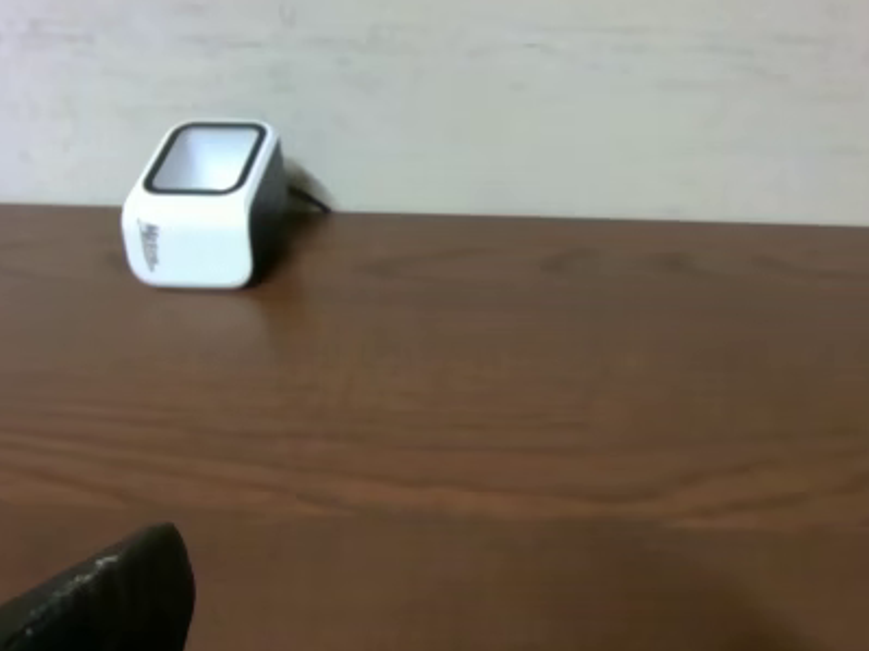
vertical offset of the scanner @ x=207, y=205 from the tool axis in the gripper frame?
0.051 meters down
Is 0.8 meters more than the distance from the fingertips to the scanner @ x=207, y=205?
yes
